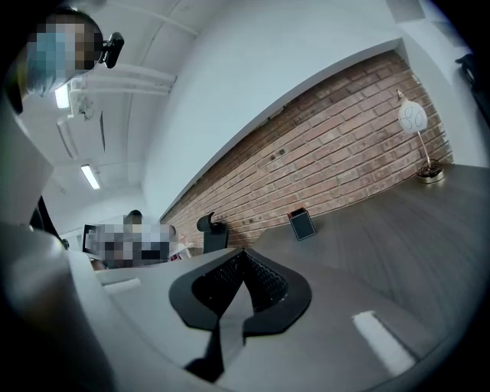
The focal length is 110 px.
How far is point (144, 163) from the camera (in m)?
2.49
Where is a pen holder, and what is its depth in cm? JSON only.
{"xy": [302, 224], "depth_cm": 46.4}
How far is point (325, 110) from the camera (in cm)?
47.4
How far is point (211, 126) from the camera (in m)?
0.80
